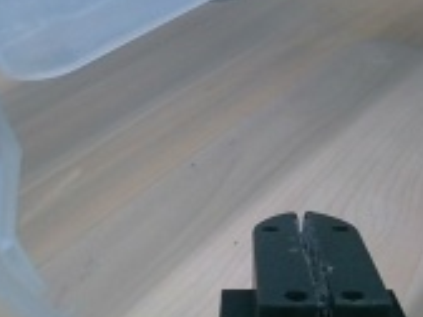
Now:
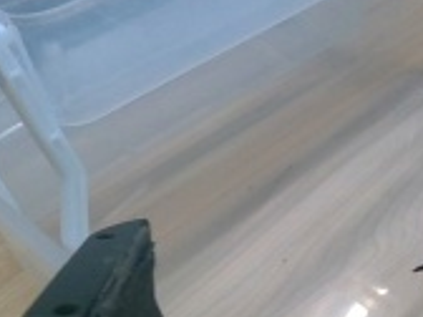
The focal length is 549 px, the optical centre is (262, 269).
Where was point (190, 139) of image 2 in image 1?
[129, 119]
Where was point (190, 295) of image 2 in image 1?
[137, 295]
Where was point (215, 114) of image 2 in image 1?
[157, 91]
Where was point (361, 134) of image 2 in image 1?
[319, 110]
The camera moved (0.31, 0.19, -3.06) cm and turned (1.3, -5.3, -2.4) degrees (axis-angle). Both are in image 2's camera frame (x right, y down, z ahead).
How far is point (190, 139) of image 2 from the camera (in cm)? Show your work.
In image 1: (129, 119)
Lens distortion: small
Corrected for the turn = (129, 119) rotated by (-1.3, 5.3, 2.4) degrees = (188, 131)
Parallax in y = 131 - 139 = -8 px, too small to triangulate
Depth ≈ 35.2 cm
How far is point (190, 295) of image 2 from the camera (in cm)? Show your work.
In image 1: (137, 295)
Lens distortion: small
Corrected for the turn = (137, 295) rotated by (-1.3, 5.3, 2.4) degrees = (188, 303)
Parallax in y = 303 - 295 = 8 px, too small to triangulate
Depth ≈ 26.0 cm
